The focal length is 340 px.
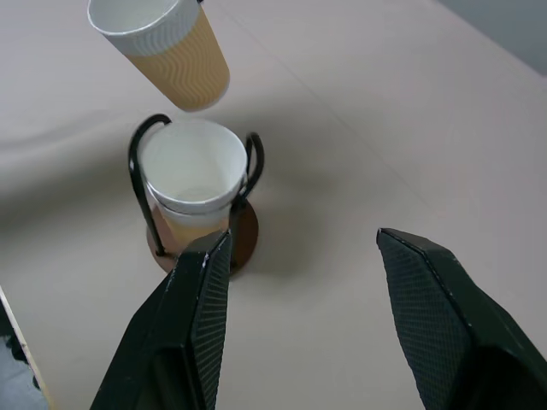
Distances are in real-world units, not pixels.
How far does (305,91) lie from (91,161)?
0.273 m

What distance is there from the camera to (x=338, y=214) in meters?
0.359

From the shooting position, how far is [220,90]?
268 millimetres

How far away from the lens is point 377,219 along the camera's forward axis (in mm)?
364

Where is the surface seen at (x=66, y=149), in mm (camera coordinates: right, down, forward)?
(-218, -60, 359)

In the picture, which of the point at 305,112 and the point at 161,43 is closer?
the point at 161,43

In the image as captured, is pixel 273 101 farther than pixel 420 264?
Yes

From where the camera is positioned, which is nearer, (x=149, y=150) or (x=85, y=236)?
(x=149, y=150)

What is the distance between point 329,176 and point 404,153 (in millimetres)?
111

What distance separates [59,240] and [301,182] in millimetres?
245

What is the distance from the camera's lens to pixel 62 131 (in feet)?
1.210

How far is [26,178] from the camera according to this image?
33.8cm

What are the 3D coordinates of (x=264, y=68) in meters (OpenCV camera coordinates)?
(-0.007, -0.183, 0.453)

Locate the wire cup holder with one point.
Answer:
(259,160)

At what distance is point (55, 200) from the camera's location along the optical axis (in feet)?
1.078

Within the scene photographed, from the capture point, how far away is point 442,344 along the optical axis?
0.221 ft

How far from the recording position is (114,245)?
12.26 inches

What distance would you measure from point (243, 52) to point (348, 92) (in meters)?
0.154
